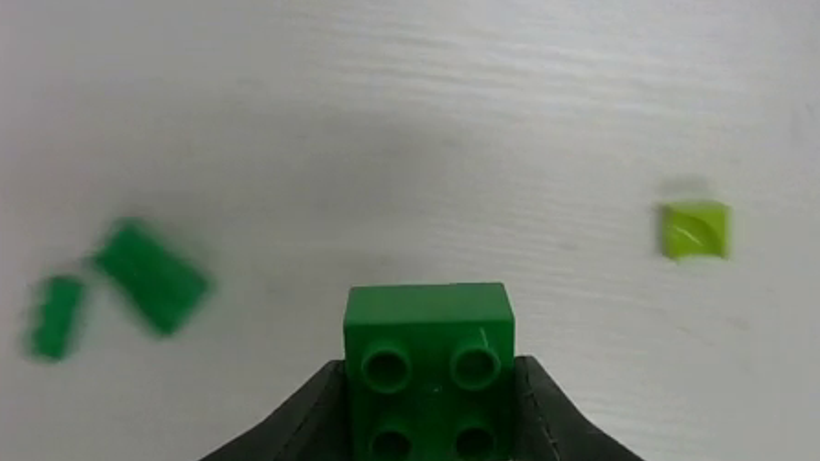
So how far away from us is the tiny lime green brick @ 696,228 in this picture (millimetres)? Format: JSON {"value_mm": 214}
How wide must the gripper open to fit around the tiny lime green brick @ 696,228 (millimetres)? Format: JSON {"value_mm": 19}
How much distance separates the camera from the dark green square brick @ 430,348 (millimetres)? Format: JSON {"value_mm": 132}
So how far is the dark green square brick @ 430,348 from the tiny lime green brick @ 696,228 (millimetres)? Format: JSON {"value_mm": 115}
